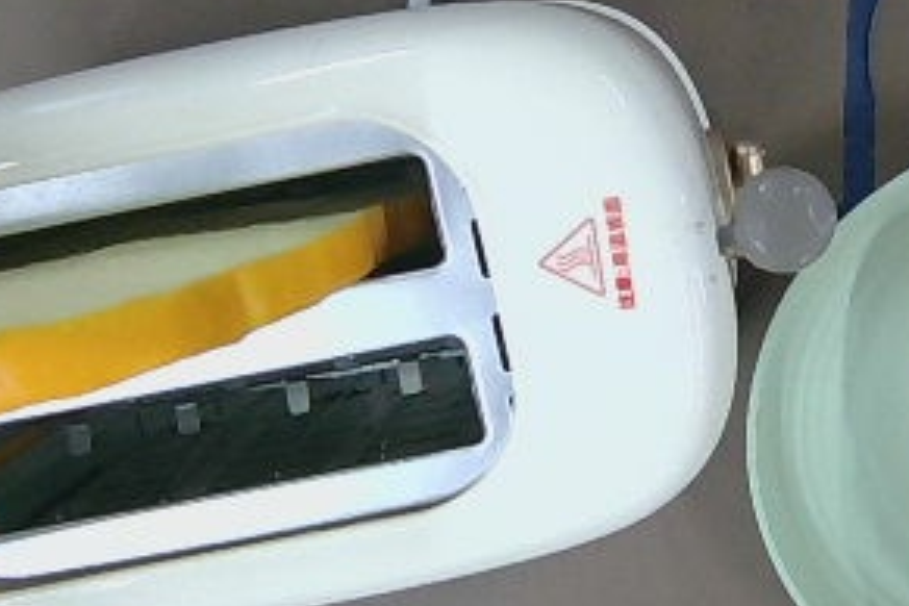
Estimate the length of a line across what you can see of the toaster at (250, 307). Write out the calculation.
Real span ≈ 12.7 cm
Endpoints: (199, 49), (310, 603)
Span in pixels = √((310 - 199)² + (603 - 49)²) = 565 px
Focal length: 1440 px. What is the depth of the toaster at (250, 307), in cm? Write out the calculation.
Depth = focal length × real span / span in pixels = 1440 × 12.7 / 565 = 32.4 cm
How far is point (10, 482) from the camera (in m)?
0.34
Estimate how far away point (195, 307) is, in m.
0.26
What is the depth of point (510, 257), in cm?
31.6
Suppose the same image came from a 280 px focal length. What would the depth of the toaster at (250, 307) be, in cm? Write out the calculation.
Depth = focal length × real span / span in pixels = 280 × 12.7 / 565 = 6.3 cm
